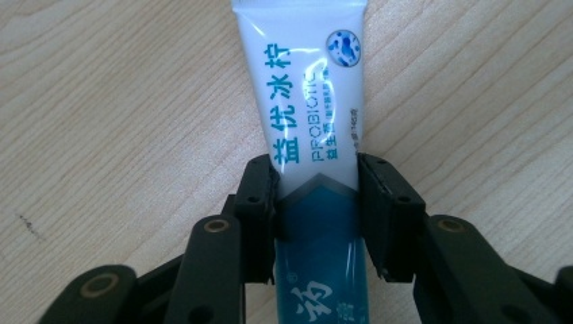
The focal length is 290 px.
Prompt: i need the depth for the toothpaste tube @ (307,110)
Give it in mm. Roughly is fine.
Response: 84 mm

Prompt: Report the depth value at the point at (211,120). Give it in mm. Roughly is fine.
Response: 114 mm

Prompt: So which is further, the point at (320,24) or the point at (418,56)?
Response: the point at (418,56)

Prompt: Estimate how far from the lens the point at (214,54) is. Give it in mm. Roughly is fine.
Response: 112 mm

Prompt: Hey, which is nearer the camera, the point at (360,19) or the point at (96,281)?
Response: the point at (96,281)

Prompt: camera to the point at (412,57) distance pls
Give it in mm. Roughly is fine.
Response: 103 mm

Prompt: Find the real distance, not the image one, between the toothpaste tube @ (307,110) and the point at (96,281). Give it in mm. Roughly is fine.
Response: 64 mm

